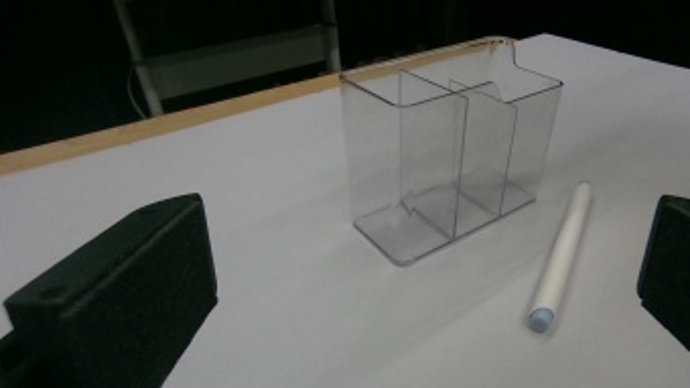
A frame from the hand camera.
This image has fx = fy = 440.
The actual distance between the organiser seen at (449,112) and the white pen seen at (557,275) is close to 11cm.
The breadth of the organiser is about 13cm.
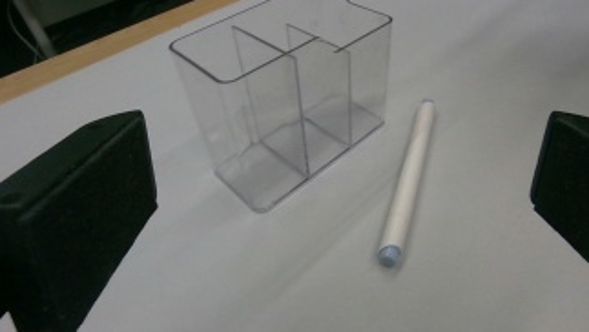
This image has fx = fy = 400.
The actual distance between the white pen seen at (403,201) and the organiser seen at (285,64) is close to 11cm.
